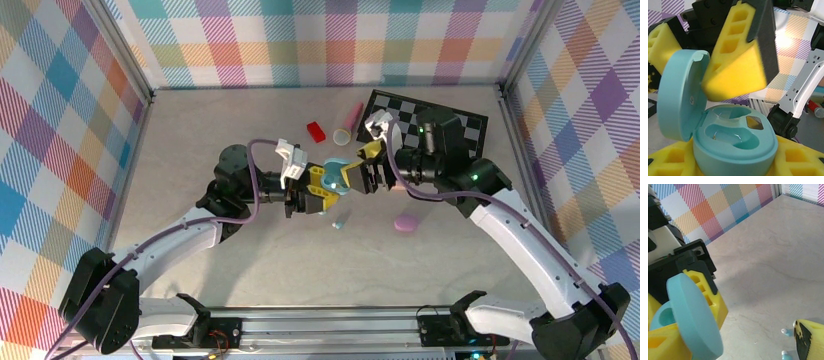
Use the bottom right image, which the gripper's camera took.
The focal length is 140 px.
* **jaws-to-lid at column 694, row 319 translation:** left: 0.03 m, up: 0.02 m, back: 0.01 m
